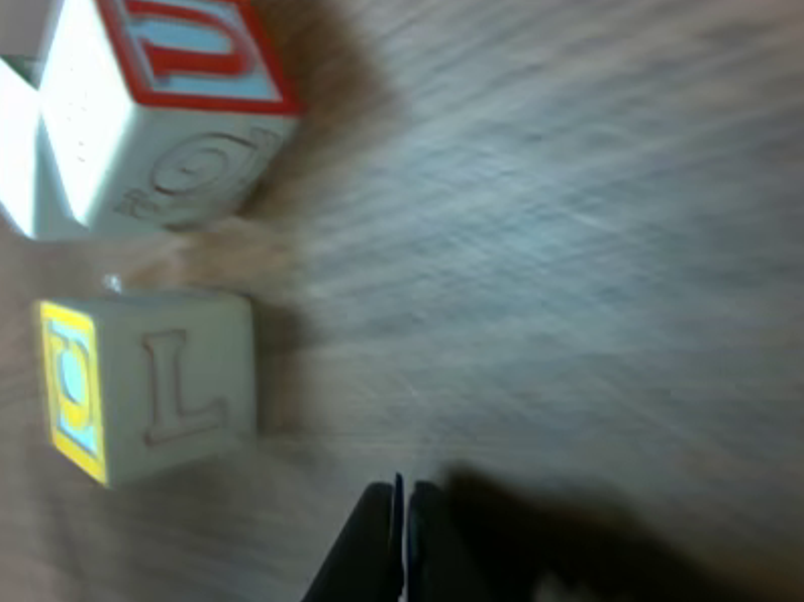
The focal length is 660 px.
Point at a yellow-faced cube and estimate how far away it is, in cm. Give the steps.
Pixel: (150, 354)
Edge pixels: (47, 394), (253, 381)
Span in the image = √((253 - 47)² + (394 - 381)²) = 206 px
Physical span ≈ 3.9 cm
Depth = focal length · physical span / span in the image = 660 · 3.9 / 206 = 12.5 cm
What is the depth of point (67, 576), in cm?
23.8
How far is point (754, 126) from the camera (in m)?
0.061
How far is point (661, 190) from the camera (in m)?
0.067
